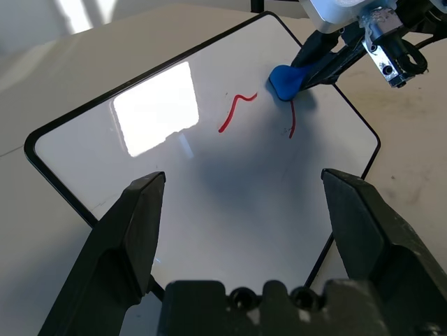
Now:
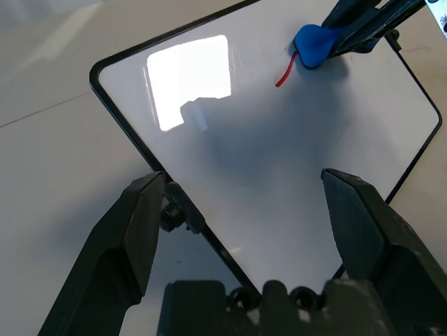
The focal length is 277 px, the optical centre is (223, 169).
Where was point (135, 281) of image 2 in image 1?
on the gripper
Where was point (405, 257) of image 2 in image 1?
on the gripper
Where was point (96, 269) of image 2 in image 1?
on the gripper
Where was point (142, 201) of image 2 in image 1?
on the gripper
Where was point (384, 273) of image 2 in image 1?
on the gripper
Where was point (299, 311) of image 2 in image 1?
on the gripper
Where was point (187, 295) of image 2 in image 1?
on the gripper
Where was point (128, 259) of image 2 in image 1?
on the gripper
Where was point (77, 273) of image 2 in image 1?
on the gripper
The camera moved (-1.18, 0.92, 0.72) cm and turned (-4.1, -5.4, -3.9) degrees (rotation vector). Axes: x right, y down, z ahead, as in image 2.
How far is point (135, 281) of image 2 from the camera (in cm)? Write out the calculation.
Same point in image 1: it moves with the camera, so can't triangulate
Estimated depth: about 8.1 cm
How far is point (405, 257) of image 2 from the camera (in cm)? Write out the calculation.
Same point in image 1: it moves with the camera, so can't triangulate
Estimated depth: about 7.1 cm
